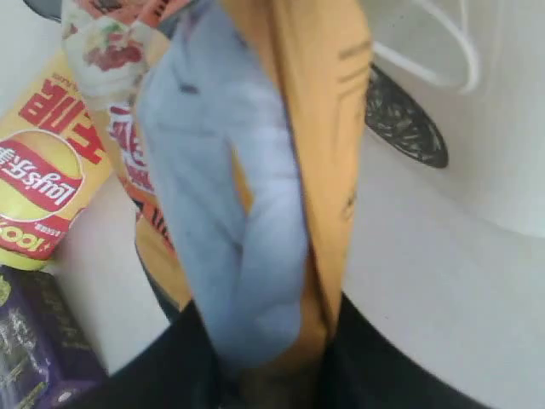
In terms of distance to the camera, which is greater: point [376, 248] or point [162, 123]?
point [376, 248]

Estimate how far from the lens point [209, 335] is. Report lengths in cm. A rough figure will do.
7 cm

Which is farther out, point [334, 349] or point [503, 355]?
point [503, 355]

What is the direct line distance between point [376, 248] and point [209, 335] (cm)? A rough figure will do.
13 cm

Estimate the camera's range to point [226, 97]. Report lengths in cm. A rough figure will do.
6 cm

